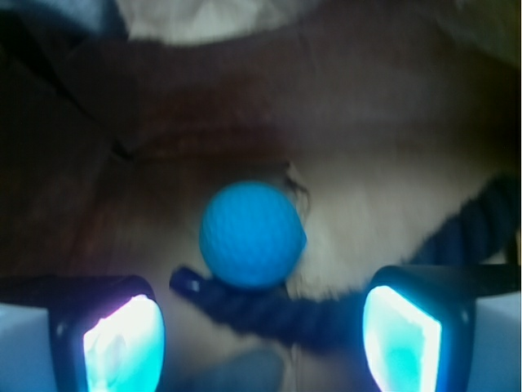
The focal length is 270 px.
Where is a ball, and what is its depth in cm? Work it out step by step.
Position in the image: (253, 237)
Edges: (205, 212), (297, 259)
Size in pixels = sqrt((297 - 205)^2 + (259 - 212)^2) = 103 px
Actual size: about 3.9 cm
Depth = focal length * actual size / size in pixels = 270 * 3.9 / 103 = 10.2 cm
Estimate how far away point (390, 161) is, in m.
0.137
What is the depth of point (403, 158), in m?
0.137
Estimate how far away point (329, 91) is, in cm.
13.1
